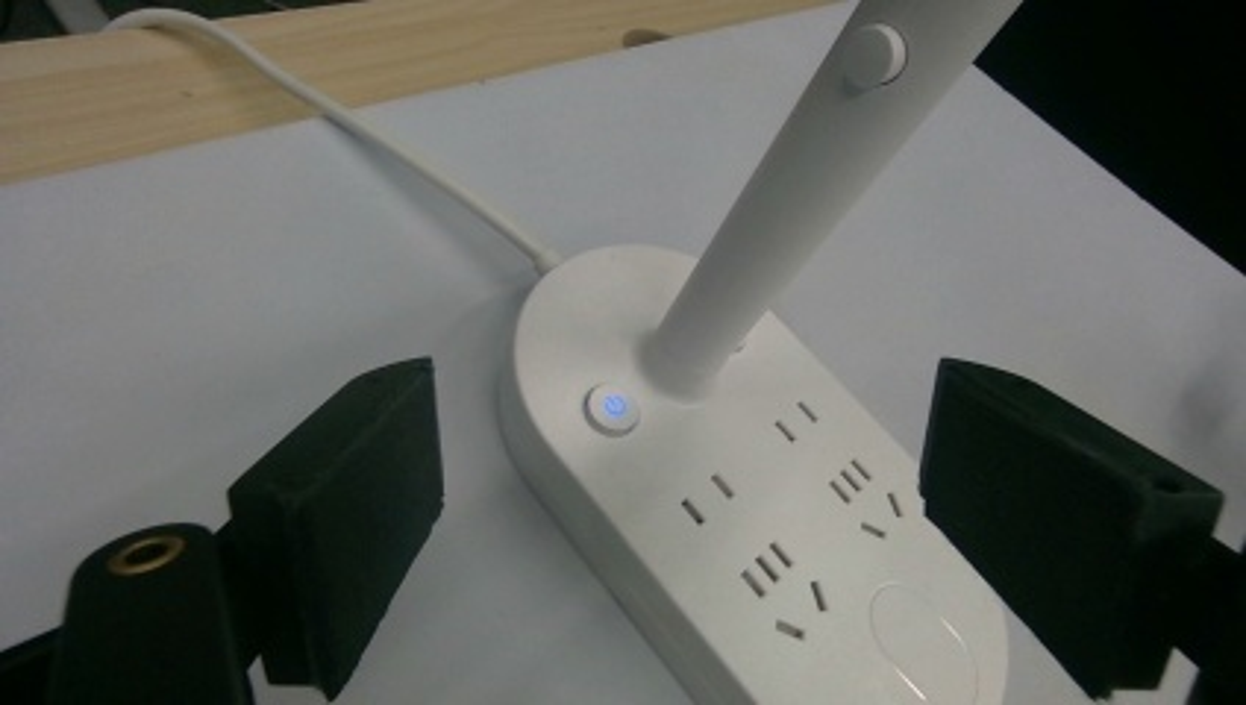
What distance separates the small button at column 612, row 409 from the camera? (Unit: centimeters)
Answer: 18.2 cm
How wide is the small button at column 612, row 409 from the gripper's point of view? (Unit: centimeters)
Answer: 1.6 cm
